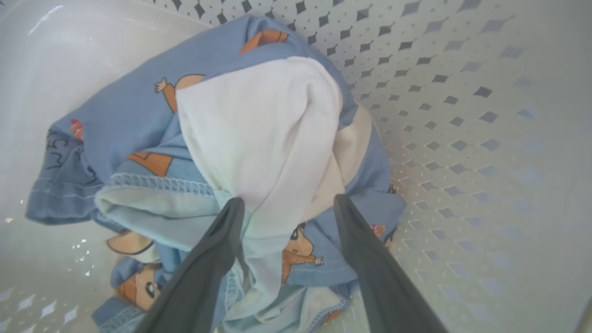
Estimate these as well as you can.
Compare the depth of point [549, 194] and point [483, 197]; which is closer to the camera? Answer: point [549, 194]
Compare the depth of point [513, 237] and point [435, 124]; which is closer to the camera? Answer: point [513, 237]
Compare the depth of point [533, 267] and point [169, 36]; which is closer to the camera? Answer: point [533, 267]
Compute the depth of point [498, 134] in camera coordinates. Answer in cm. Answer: roughly 8.5 centimeters
